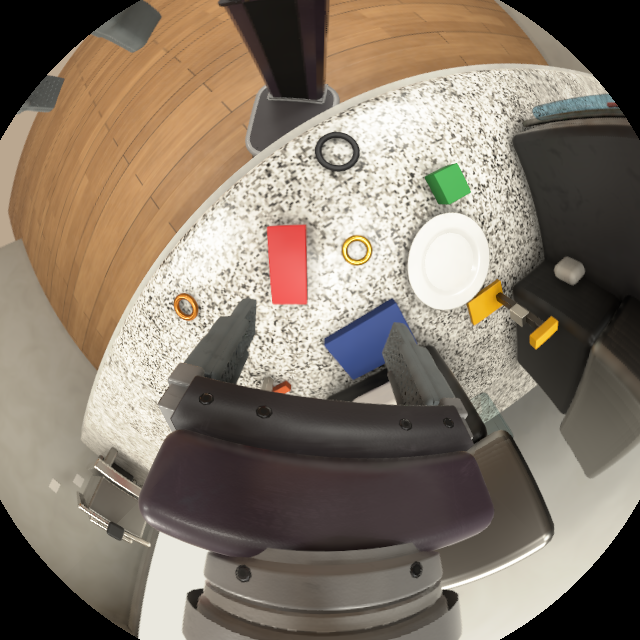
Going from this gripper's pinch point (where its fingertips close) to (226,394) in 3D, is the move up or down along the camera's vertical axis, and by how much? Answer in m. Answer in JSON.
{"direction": "down", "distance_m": 0.017}

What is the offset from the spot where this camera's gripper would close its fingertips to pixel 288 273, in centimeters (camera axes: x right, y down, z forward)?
(-4.8, -7.3, 16.2)

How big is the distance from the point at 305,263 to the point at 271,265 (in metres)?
0.05

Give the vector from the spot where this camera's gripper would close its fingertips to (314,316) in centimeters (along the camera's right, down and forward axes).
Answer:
(-1.2, -1.1, 21.9)

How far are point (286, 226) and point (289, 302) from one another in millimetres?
115

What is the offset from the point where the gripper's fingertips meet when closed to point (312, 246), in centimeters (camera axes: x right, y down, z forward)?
(-1.4, -11.5, 16.4)

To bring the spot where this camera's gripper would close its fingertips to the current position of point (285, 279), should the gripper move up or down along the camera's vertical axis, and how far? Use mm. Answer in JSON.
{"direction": "up", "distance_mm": 65}

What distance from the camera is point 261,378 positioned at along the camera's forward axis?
1.445 feet

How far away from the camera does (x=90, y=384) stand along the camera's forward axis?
163.1 cm

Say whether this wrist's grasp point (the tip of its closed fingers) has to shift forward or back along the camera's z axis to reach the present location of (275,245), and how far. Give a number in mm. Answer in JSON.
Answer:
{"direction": "forward", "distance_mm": 142}

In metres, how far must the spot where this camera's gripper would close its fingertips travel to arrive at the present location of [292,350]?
0.26

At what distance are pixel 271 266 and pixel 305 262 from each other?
0.05 m

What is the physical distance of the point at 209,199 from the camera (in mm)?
336

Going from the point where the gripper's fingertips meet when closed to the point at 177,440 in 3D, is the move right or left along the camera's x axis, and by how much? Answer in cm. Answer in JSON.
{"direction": "left", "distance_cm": 3.8}

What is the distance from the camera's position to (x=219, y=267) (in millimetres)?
330

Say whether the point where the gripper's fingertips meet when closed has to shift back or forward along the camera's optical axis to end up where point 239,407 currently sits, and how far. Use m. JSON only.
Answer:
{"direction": "back", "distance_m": 0.097}

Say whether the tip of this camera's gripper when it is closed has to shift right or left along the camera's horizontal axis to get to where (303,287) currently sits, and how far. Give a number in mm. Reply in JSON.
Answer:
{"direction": "left", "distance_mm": 27}

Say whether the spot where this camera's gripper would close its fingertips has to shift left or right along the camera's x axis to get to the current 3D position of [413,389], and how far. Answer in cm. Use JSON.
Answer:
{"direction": "right", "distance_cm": 4.7}

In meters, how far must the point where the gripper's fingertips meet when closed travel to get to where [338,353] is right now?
0.23

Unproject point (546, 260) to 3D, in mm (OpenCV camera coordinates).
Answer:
(492, -129, 286)
